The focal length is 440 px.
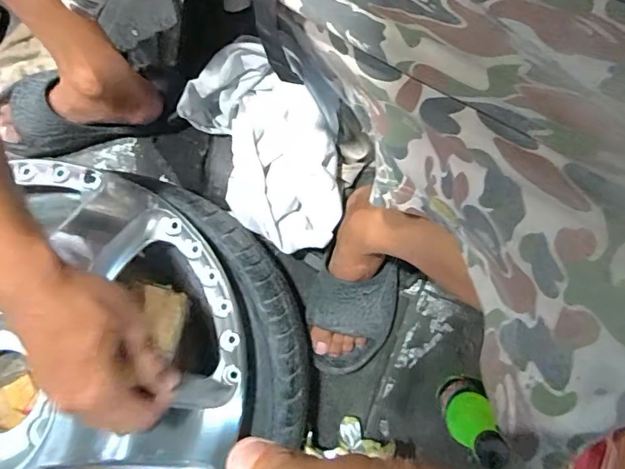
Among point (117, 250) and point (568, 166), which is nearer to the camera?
point (568, 166)

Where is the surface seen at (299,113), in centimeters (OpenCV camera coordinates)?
(-1.4, -14.8, 53.8)

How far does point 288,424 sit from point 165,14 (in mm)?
618

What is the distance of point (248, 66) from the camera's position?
57.8 cm

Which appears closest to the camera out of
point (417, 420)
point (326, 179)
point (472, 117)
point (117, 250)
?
point (472, 117)

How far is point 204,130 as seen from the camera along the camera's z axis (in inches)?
26.85

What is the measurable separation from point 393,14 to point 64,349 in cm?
29.3

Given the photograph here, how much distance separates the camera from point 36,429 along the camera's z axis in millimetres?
463

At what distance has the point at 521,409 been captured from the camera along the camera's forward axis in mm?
206

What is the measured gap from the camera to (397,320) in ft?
2.081

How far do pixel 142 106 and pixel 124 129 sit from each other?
0.060 metres

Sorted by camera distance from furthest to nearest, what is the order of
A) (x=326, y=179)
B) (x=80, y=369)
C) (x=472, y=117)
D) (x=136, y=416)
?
(x=326, y=179) > (x=136, y=416) > (x=80, y=369) > (x=472, y=117)

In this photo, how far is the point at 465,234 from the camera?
27.6cm

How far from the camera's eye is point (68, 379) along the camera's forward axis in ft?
1.074

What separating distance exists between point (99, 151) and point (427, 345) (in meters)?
0.569

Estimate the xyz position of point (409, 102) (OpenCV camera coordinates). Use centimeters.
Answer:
(5.7, -7.7, 24.7)

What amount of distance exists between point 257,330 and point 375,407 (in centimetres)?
23.9

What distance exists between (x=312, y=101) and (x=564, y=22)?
0.339 m

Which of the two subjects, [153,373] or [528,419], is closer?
[528,419]

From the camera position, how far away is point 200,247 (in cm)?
47.7

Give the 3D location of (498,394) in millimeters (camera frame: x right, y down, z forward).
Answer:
(94, 80, 218)

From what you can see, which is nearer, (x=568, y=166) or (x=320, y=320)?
(x=568, y=166)

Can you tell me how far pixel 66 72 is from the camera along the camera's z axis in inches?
23.08
